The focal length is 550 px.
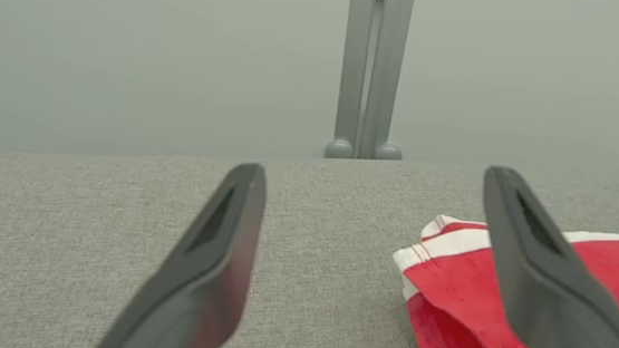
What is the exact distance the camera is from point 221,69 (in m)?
0.702

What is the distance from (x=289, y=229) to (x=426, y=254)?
0.111m

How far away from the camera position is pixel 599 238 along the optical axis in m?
0.276

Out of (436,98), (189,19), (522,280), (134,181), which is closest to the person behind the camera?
(522,280)

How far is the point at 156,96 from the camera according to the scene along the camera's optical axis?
2.336 feet

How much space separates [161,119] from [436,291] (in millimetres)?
562

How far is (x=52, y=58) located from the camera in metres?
0.675

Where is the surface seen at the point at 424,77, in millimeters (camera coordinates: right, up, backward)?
(158, 133, -730)

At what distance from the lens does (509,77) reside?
2.436ft

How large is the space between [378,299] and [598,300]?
0.227 m

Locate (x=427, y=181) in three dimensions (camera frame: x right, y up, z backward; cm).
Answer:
(9.5, -0.5, -43.1)

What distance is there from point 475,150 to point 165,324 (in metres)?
0.769

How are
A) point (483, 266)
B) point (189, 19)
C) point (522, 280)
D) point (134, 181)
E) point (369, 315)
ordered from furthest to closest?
point (189, 19), point (134, 181), point (369, 315), point (483, 266), point (522, 280)

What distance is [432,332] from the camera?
23.5 cm

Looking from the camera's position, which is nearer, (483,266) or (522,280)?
(522,280)

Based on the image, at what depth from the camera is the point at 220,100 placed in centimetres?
72.4

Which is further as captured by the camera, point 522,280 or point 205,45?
point 205,45

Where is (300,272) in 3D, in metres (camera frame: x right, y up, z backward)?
(-0.004, -0.055, -0.311)

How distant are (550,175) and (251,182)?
1.420 feet

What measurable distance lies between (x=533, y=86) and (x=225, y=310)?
0.762 meters

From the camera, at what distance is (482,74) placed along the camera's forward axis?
735mm

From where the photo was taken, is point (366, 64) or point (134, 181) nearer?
point (134, 181)

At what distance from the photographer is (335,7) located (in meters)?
0.679
